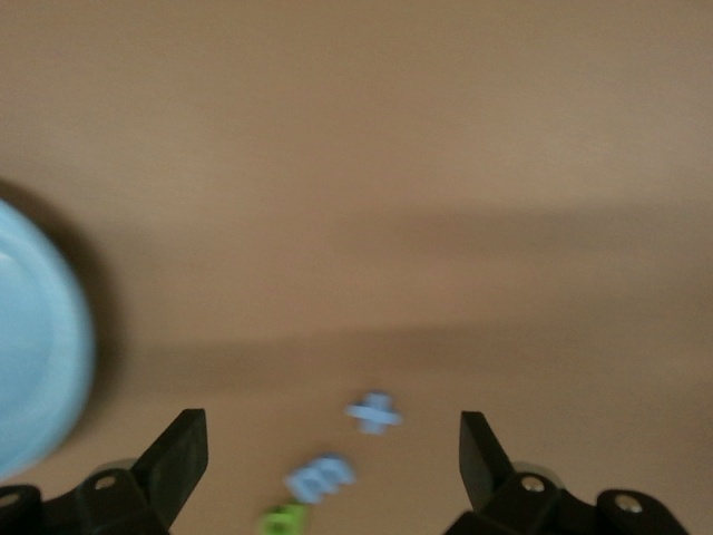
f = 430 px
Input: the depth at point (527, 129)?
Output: Roughly 10.6 inches.
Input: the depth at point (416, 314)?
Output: Roughly 11.3 inches.
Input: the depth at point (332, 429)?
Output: Roughly 11.8 inches.
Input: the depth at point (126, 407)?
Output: Roughly 11.4 inches.
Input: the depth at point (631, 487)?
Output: Roughly 12.5 inches.
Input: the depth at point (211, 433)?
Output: Roughly 11.6 inches.
